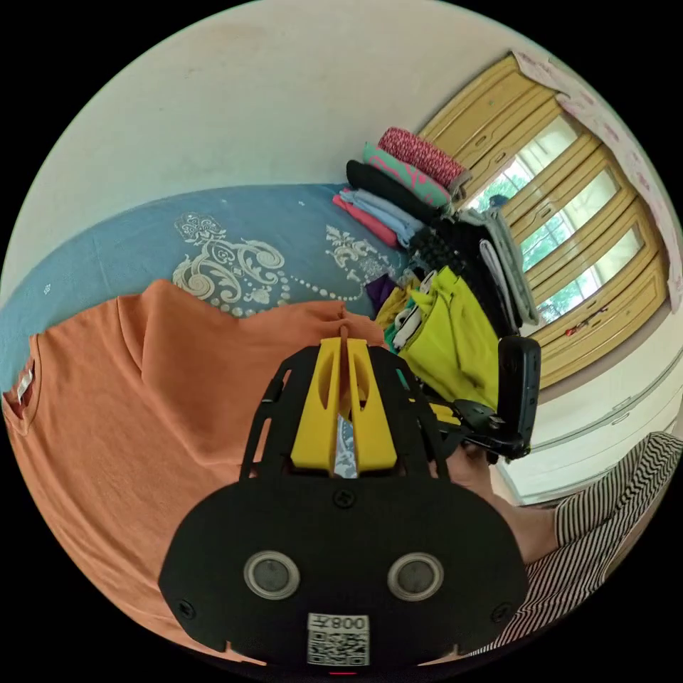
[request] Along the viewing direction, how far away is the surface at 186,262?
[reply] 0.310 m.
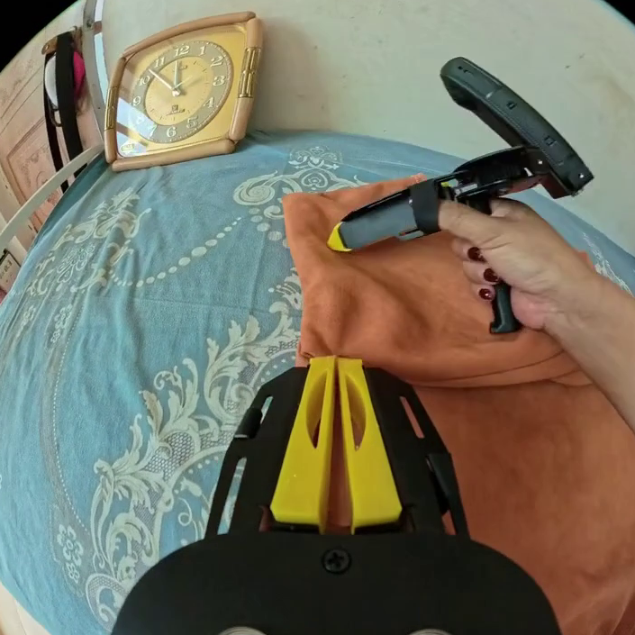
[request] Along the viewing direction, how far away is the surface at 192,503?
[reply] 0.156 m.
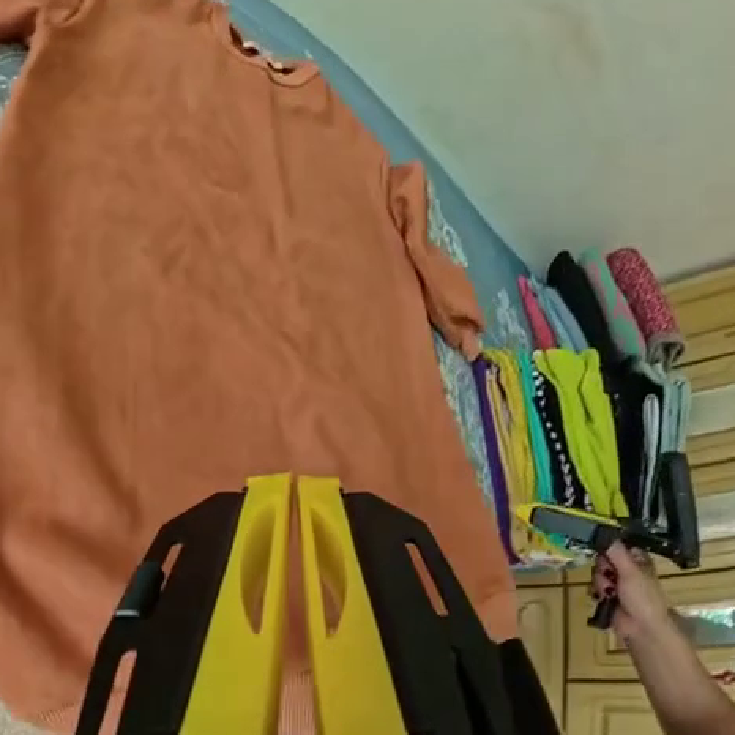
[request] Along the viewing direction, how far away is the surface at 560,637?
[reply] 1.554 m.
